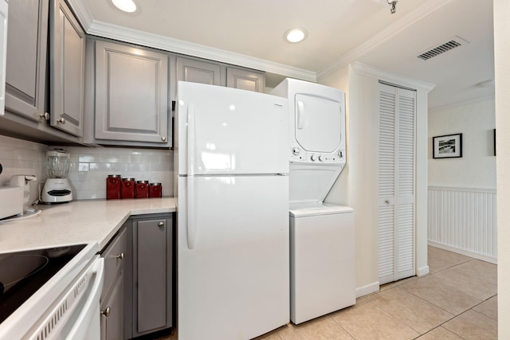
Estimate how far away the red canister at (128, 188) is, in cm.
192.8
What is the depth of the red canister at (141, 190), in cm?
197.5
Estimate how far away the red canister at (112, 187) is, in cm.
189.0
